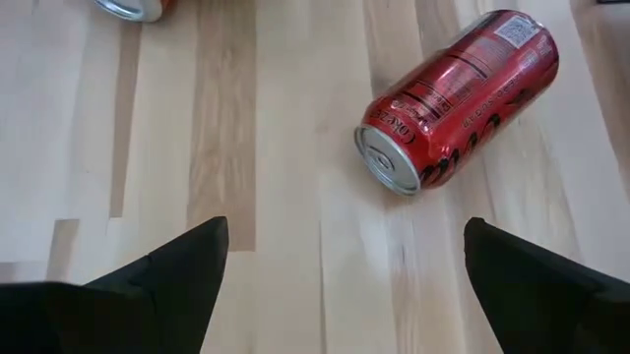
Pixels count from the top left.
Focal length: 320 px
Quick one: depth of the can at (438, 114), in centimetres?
16.7 cm
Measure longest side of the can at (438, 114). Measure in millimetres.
127 mm
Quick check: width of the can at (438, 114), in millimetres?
56 mm
